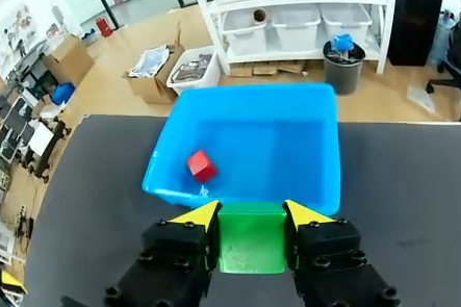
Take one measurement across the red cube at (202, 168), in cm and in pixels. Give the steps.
Physical size: about 4.2 cm
Endpoints: (192, 155), (211, 180)
Size in the image = sqrt((211 - 192)^2 + (180 - 155)^2) = 31 px
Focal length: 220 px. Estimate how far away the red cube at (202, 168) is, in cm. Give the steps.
Depth = focal length * physical size / size in the image = 220 * 4.2 / 31 = 29.8 cm
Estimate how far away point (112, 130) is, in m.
0.409
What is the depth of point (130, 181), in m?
0.324
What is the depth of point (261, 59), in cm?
146.7
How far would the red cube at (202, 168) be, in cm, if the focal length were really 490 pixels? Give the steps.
Depth = focal length * physical size / size in the image = 490 * 4.2 / 31 = 66.4 cm
